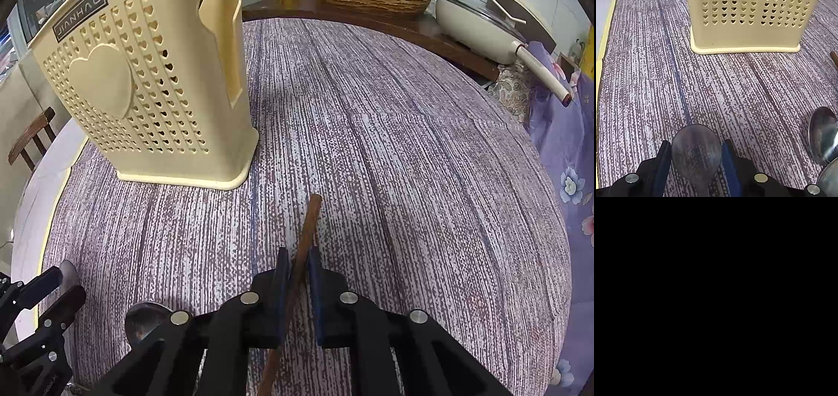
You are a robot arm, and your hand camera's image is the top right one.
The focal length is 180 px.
**If I'm looking through this camera, how far away is the dark spoon @ (696, 154) (centimetres)?**
around 12 cm

**How far does the camera sit from the striped tablecloth @ (652, 78) (centimetres)?**
around 17 cm

**Judge whether the spot at (729, 137) lies more than 8 cm away from the camera.**
yes

**Tell me the distance from the viewpoint to the spot at (803, 124). Use centimetres.**
around 14 cm

**From this vantage point, how far off is the spot at (739, 76) (centimetres)?**
around 17 cm

**Say the depth of the spot at (755, 158). Use centimetres.**
around 13 cm

**From where the camera sits, does the spot at (613, 127) lie nearer than the spot at (648, 36)?**
yes

**Is distance camera to the spot at (662, 55) smaller than 50 cm?**
yes

